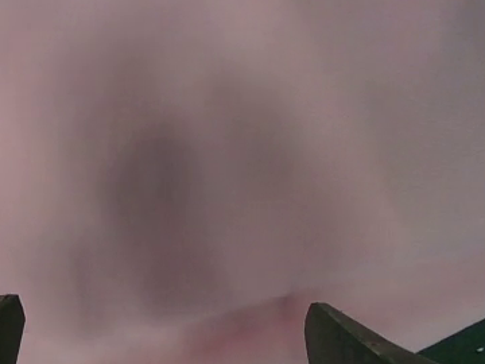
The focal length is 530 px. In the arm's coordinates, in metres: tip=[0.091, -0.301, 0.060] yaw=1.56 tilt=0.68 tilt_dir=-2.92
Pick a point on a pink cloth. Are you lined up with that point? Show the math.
Pink cloth: at (169, 132)
Where the gripper would land if lowered straight down: (191, 271)
Gap right in the image ≈ -0.009 m
Gap up in the image ≈ 0.050 m
Image right, in the arm's axes = (cos(yaw), sin(yaw)) = (cos(1.56), sin(1.56)) = (0.011, 1.000)
Image up, in the arm's axes = (-sin(yaw), cos(yaw)) = (-1.000, 0.011)
Move = gap right × image right + gap up × image up = -0.009 × (0.011, 1.000) + 0.050 × (-1.000, 0.011) = (-0.050, -0.008) m
Target = tip + move = (0.091, -0.301) + (-0.050, -0.008) = (0.041, -0.309) m
Length of the move = √((-0.050)² + (-0.008)²) = 0.051 m
Lined up (within 0.02 m)? 0.051 ≥ 0.02, so no
